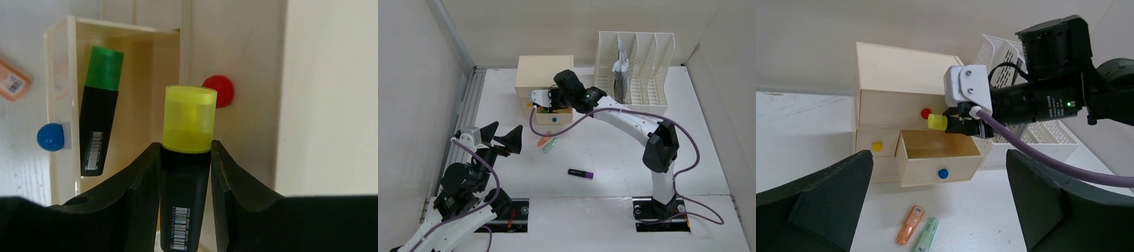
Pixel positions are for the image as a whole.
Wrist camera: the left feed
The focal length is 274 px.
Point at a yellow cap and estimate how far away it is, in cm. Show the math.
Location: (189, 117)
Edge pixels: (186, 153), (191, 86)
Size in the image = sqrt((191 - 186)^2 + (153 - 86)^2) = 67 px
Physical size: about 3.3 cm
Depth = focal length * physical size / size in the image = 274 * 3.3 / 67 = 13.5 cm
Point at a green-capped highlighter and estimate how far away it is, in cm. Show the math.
Location: (98, 110)
Edge pixels: (87, 176), (107, 49)
Size in the image = sqrt((107 - 87)^2 + (176 - 49)^2) = 129 px
Physical size: about 10.0 cm
Depth = focal length * physical size / size in the image = 274 * 10.0 / 129 = 21.2 cm
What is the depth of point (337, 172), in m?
0.18
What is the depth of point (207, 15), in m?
0.17
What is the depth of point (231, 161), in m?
0.11
